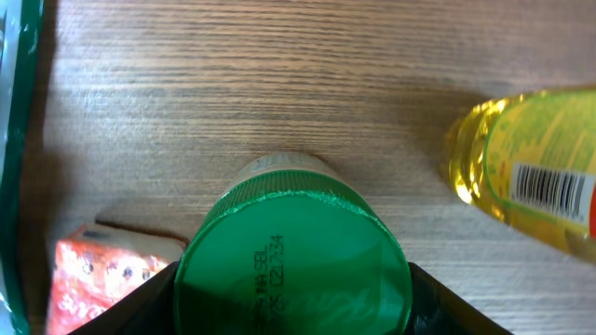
(1) Is it pixel (290, 258) or pixel (158, 188) that's closer to the camera? Return JSON.
Solution: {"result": "pixel (290, 258)"}
(2) how much deeper in the frame is pixel (178, 190) than pixel (512, 195)
Report lengths in cm. Round it. Return JSON.
Solution: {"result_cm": 4}
(3) From the camera's point of view, is pixel (241, 151) more than 9cm away? Return JSON.
Solution: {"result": true}
(4) Tell me how far into the scene pixel (203, 99) sits, measured from the camera. Report lengths in cm. Round it. Return JSON.
Solution: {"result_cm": 15}
(5) How far is pixel (290, 258) from pixel (158, 188) (cm)? Round it. Return JSON.
Solution: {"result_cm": 11}
(6) camera to pixel (139, 250) distance pls
Report lengths in cm. Round it. Return JSON.
Solution: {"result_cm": 14}
